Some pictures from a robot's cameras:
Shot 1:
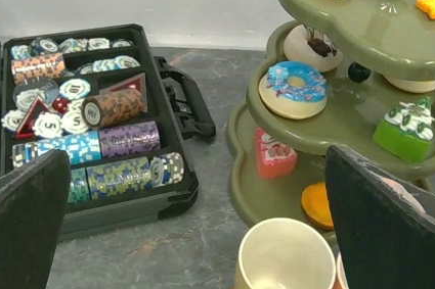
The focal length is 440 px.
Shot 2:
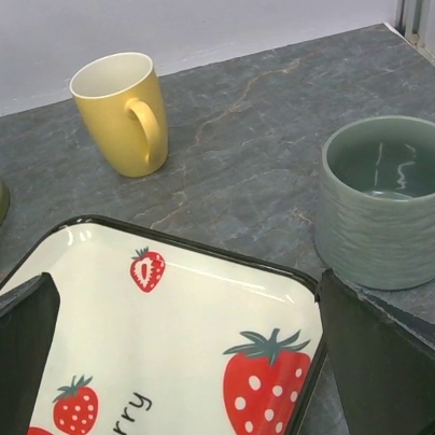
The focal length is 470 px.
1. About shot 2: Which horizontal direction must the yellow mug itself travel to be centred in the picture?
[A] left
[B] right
[B] right
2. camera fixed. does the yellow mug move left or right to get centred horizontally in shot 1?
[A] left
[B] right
[A] left
